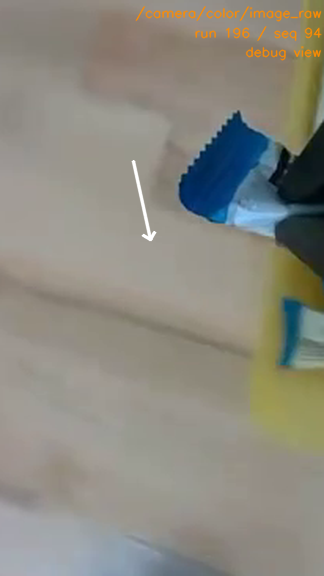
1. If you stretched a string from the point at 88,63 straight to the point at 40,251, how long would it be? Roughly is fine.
10 cm
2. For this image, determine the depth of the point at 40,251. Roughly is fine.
27 cm
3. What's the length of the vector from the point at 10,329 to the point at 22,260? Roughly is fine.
4 cm
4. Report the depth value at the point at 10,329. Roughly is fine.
28 cm
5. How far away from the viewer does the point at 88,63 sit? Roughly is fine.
25 cm
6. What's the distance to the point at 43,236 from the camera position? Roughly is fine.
27 cm
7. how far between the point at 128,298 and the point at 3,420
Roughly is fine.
10 cm
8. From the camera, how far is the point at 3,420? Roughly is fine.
29 cm
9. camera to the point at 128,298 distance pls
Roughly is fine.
26 cm
